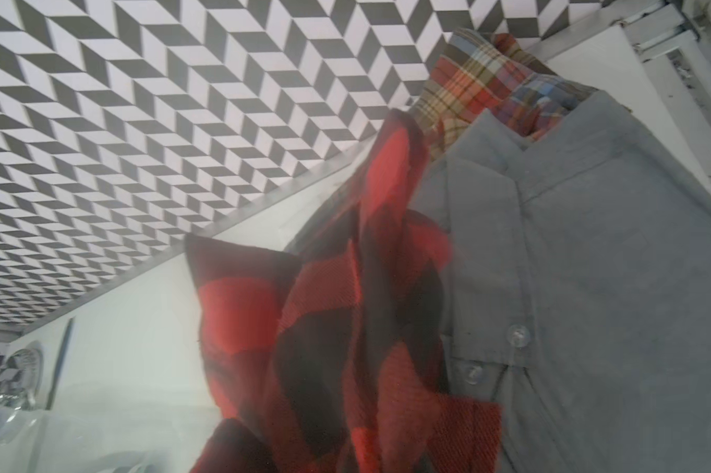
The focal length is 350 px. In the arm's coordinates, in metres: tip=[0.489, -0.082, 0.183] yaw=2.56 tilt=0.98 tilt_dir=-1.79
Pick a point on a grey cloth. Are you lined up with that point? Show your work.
Grey cloth: at (667, 394)
Where the gripper would land if it went straight down: (476, 430)
Gap right in the image ≈ 0.092 m
Gap up in the image ≈ 0.016 m
Image right, in the arm's axes = (cos(yaw), sin(yaw)) = (cos(2.56), sin(2.56)) = (-0.836, 0.549)
Image up, in the arm's axes = (-sin(yaw), cos(yaw)) = (-0.549, -0.836)
Move = gap right × image right + gap up × image up = 0.092 × (-0.836, 0.549) + 0.016 × (-0.549, -0.836) = (-0.086, 0.037) m
New position = tip + move = (0.489, -0.082) + (-0.086, 0.037) = (0.403, -0.045) m
Distance to move = √((-0.086)² + 0.037²) = 0.094 m
Lined up (within 0.02 m)? 0.094 ≥ 0.02, so no
